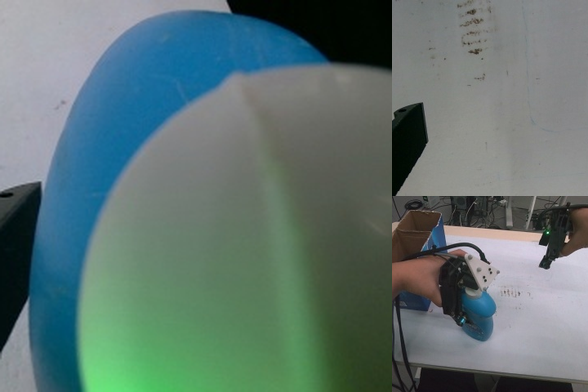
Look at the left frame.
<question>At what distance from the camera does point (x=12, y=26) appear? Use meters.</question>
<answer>approximately 0.202 m</answer>
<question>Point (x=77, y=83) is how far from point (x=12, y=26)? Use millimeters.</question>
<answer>approximately 55 mm</answer>
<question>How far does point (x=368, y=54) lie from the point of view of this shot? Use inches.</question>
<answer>approximately 10.9 in</answer>
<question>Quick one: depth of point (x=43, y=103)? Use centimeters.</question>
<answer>approximately 20.1 cm</answer>
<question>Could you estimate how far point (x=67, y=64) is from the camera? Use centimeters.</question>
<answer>approximately 20.7 cm</answer>
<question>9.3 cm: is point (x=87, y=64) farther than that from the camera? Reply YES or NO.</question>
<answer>YES</answer>
